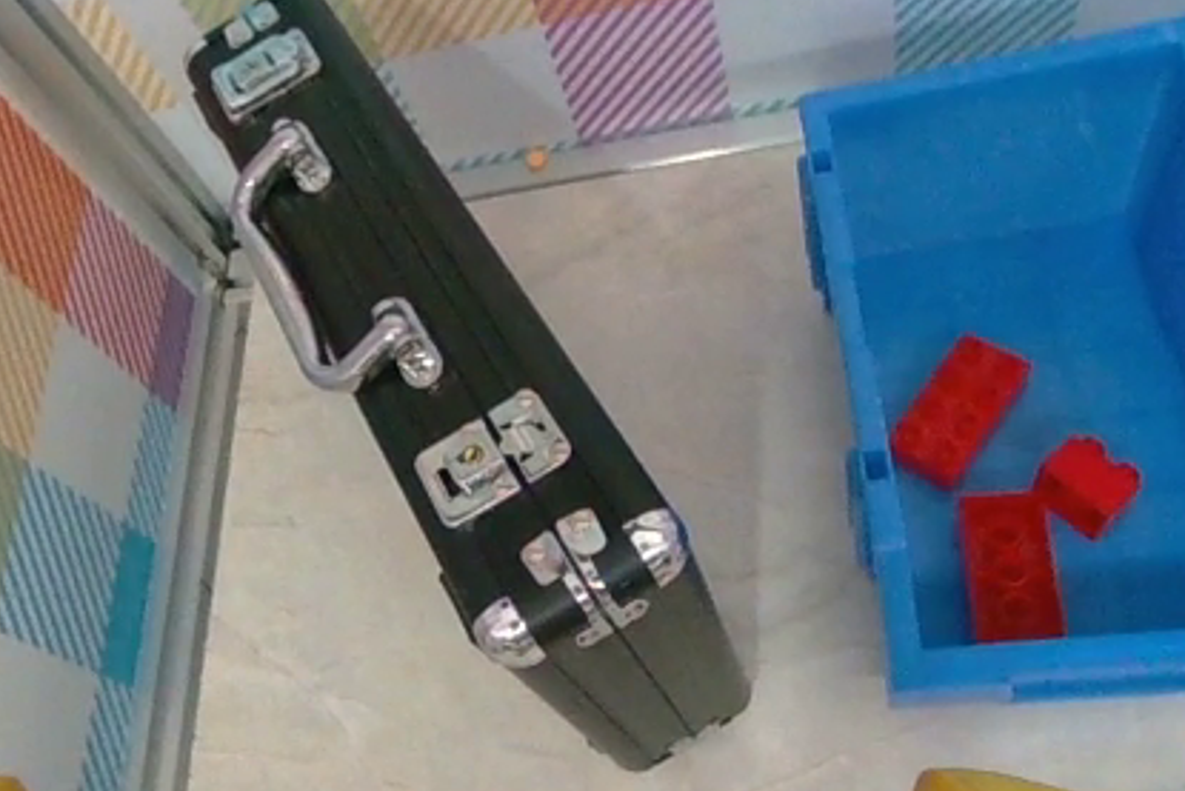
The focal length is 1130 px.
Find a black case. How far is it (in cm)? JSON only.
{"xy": [572, 578], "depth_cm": 30.1}
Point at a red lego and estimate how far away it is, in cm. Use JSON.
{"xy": [977, 384], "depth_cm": 48.1}
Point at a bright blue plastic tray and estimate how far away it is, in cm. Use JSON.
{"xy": [1075, 207], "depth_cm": 50.9}
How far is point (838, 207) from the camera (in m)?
0.444
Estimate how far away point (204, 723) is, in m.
0.555
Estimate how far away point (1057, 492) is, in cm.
44.9
